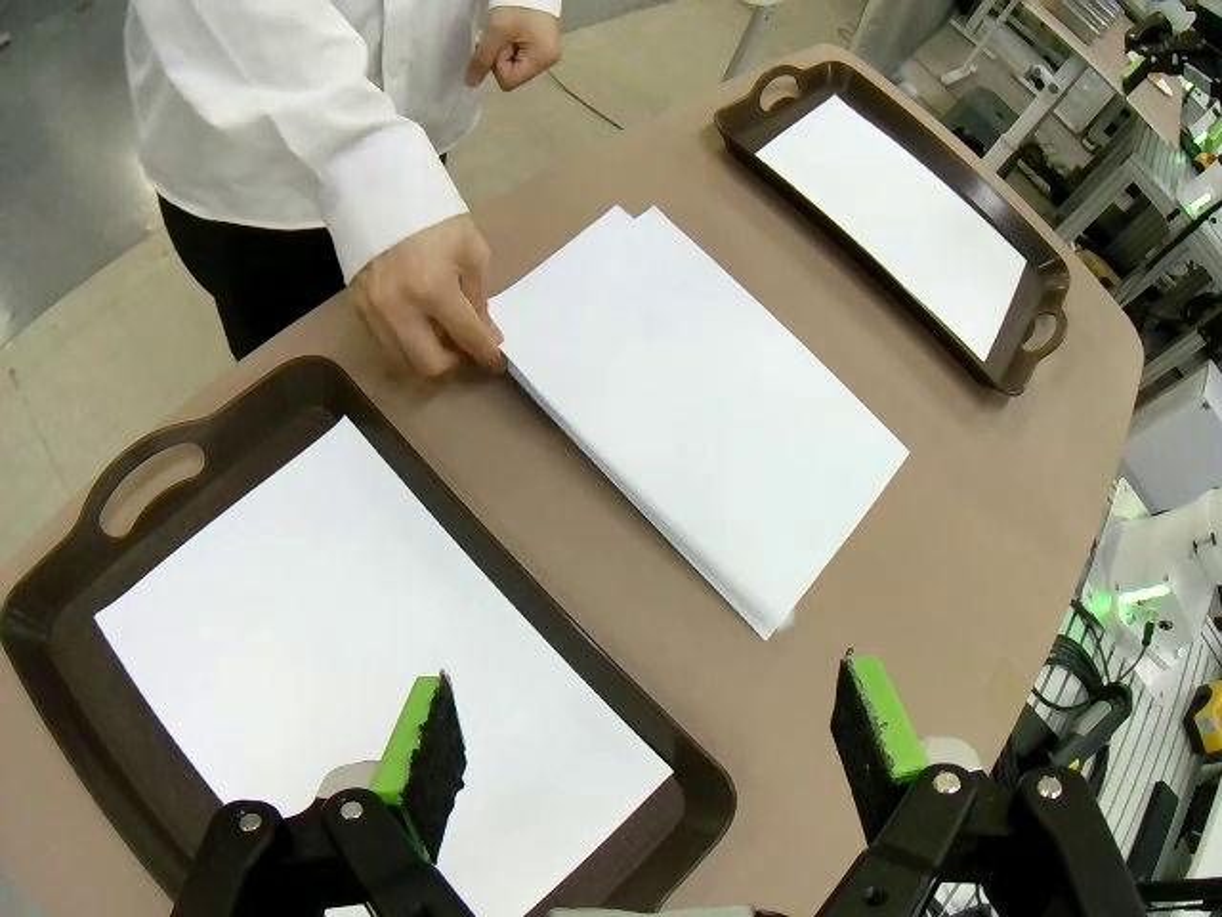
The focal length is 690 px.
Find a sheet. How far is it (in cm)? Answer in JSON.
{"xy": [718, 425], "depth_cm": 49.2}
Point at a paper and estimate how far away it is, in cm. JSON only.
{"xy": [957, 266], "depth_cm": 63.6}
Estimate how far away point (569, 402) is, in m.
0.470
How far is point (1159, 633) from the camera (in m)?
0.676
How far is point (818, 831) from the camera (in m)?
0.395
